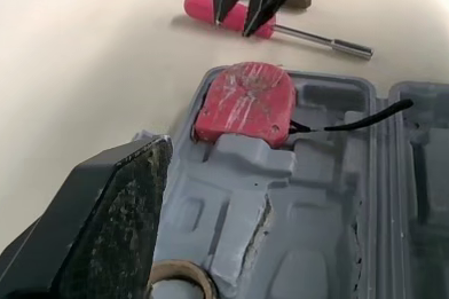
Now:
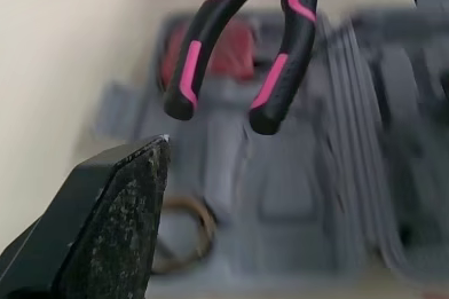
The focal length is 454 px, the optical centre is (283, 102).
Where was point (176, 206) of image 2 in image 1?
[180, 278]
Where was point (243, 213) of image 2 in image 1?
[250, 294]
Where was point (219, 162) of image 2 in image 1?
[236, 231]
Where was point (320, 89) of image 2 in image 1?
[355, 167]
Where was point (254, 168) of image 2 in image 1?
[271, 245]
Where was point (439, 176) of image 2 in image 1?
out of view
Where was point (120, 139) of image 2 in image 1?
hidden
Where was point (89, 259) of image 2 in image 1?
on the gripper
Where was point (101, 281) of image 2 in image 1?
on the gripper
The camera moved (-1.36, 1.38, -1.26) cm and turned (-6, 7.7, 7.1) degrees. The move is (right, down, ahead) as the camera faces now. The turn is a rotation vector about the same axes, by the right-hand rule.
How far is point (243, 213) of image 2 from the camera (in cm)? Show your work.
Same point in image 1: (250, 294)
Lens distortion: small
Without the rotation = (250, 294) rotated by (6, -7.7, -7.1) degrees = (211, 249)
Parallax in y = 249 − 213 = 36 px
Pixels from centre = 249 − 102 = 147 px
Depth = (focal length × move down − pixels from centre × move ahead) ÷ parallax = (454 × 1.38 − 147 × (-1.26)) ÷ 36 = (626.52 − (-185.22)) ÷ 36 = 811.74 ÷ 36 = 22.5 cm
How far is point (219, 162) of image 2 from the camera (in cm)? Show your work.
Same point in image 1: (236, 231)
Lens distortion: small
Without the rotation = (236, 231) rotated by (6, -7.7, -7.1) degrees = (189, 192)
Parallax in x = 189 − 219 = -30 px
Pixels from centre = 189 − 283 = -94 px
Depth = (focal length × move right − pixels from centre × move ahead) ÷ parallax = (454 × (-1.36) − (-94) × (-1.26)) ÷ (-30) = (-617.44 − 118.44) ÷ (-30) = -735.88 ÷ (-30) = 24.5 cm
